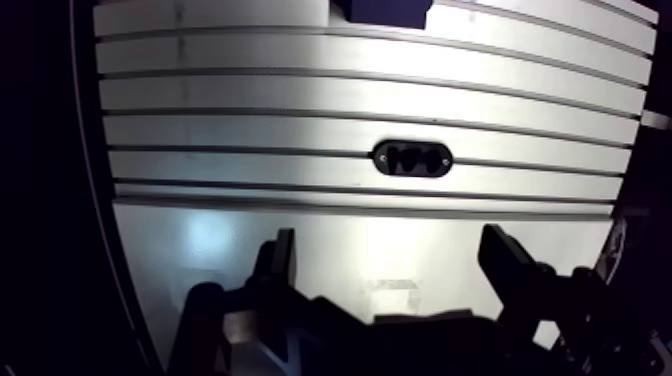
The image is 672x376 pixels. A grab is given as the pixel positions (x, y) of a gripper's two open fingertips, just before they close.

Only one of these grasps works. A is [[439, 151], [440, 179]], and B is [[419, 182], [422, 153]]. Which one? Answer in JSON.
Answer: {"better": "B", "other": "slips"}

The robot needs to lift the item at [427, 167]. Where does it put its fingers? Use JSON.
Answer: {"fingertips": [[417, 152], [417, 183]]}

